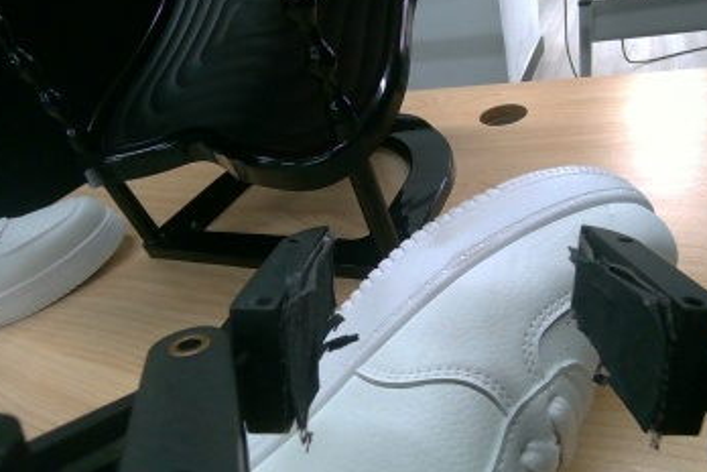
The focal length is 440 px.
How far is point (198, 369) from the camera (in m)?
0.062
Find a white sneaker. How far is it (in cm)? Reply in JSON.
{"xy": [456, 393], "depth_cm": 12.5}
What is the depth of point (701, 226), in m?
0.277
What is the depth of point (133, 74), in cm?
38.1
